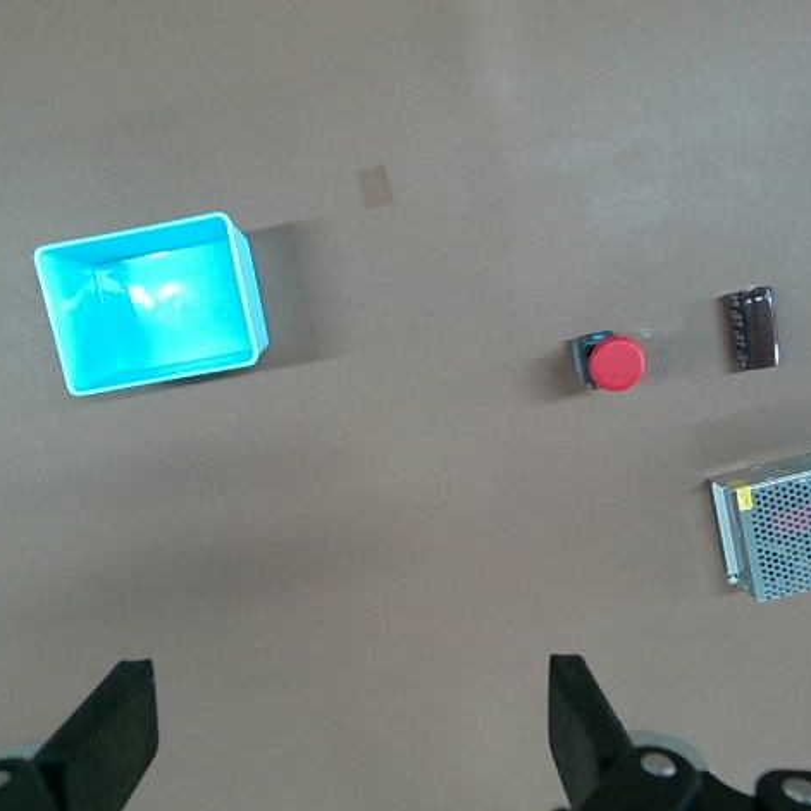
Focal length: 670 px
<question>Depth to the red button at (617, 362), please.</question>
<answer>Roughly 47.2cm.</answer>
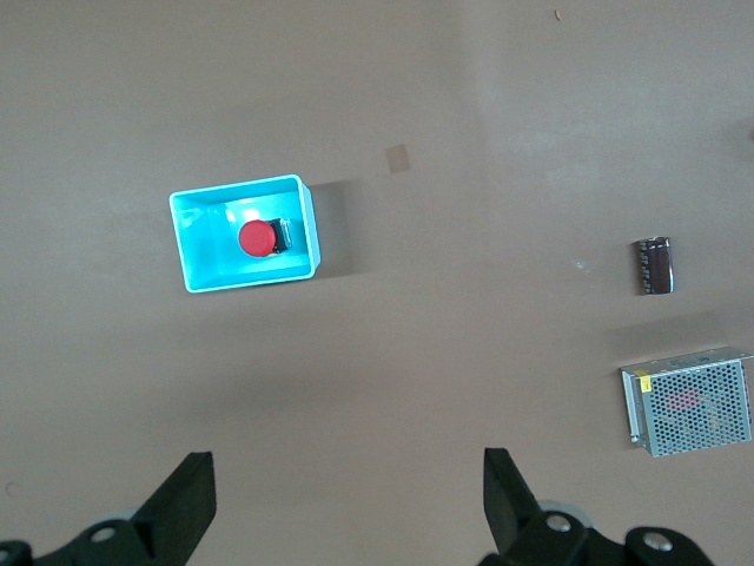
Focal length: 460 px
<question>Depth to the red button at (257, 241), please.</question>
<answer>Roughly 48.9cm.</answer>
